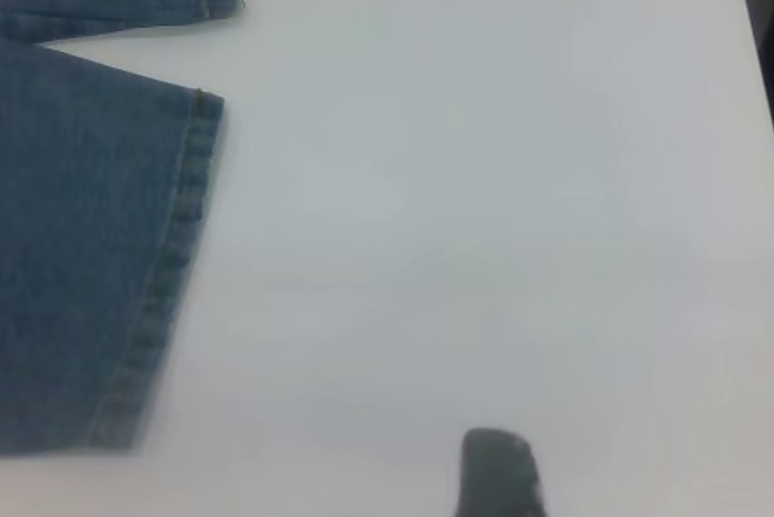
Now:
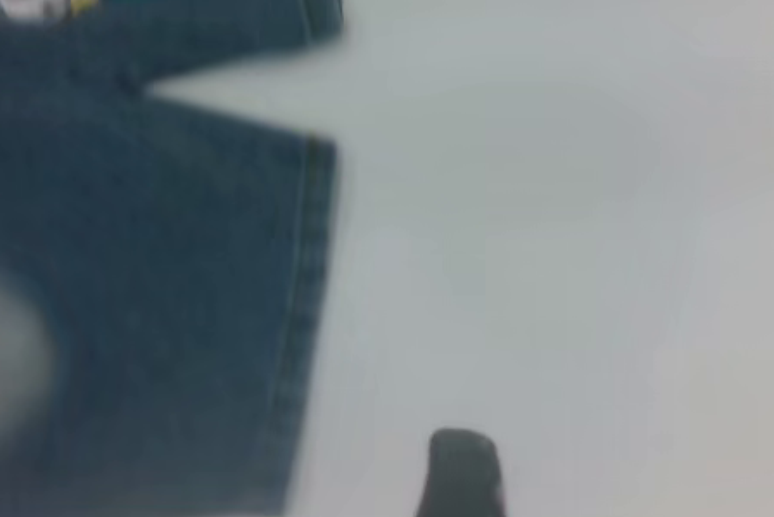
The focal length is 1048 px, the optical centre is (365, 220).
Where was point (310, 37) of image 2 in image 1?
[206, 12]
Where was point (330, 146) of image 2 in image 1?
[218, 102]
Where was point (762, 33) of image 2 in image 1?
[637, 35]
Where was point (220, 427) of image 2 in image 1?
[72, 358]
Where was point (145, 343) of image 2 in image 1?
[1, 273]
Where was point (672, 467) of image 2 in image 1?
[546, 409]
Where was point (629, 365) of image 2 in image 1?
[505, 312]
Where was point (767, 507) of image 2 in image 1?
[641, 450]
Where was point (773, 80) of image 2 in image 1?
[647, 73]
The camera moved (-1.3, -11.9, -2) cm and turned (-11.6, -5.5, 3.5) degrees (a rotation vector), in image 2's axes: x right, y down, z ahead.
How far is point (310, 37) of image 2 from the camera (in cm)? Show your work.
Same point in image 1: (206, 12)
Lens distortion: small
Corrected for the turn = (206, 12) rotated by (11.6, 5.5, -3.5) degrees = (282, -210)
Parallax in y = -210 - 37 = -247 px
Pixels from centre = -210 - 220 = -430 px
Depth = (focal length · move down - pixels from centre · move ahead) / parallax = (1048 · (-11.9) - (-430) · (-2)) / (-247) = (-12471.2 - 860) / (-247) = -13331.2 / (-247) = 54.0 cm
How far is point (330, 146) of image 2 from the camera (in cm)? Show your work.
Same point in image 1: (218, 102)
Lens distortion: small
Corrected for the turn = (218, 102) rotated by (11.6, 5.5, -3.5) degrees = (302, -112)
Parallax in y = -112 - 146 = -258 px
Pixels from centre = -112 - 220 = -332 px
Depth = (focal length · move down - pixels from centre · move ahead) / parallax = (1048 · (-11.9) - (-332) · (-2)) / (-258) = (-12471.2 - 664) / (-258) = -13135.2 / (-258) = 50.9 cm
